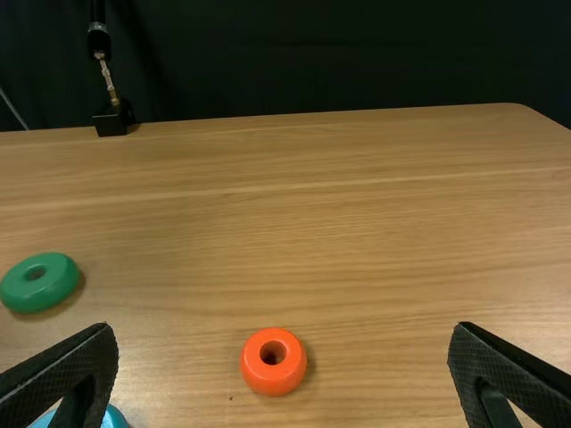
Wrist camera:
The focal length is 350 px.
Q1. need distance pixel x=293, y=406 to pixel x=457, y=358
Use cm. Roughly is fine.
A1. ~15cm

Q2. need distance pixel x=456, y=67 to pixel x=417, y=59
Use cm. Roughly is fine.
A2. ~8cm

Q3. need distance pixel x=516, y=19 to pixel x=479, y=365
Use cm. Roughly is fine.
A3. ~72cm

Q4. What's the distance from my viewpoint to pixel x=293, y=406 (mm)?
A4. ~215mm

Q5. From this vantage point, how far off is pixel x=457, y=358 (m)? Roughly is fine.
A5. ~0.09m

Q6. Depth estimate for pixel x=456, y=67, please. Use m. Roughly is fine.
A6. ~0.63m

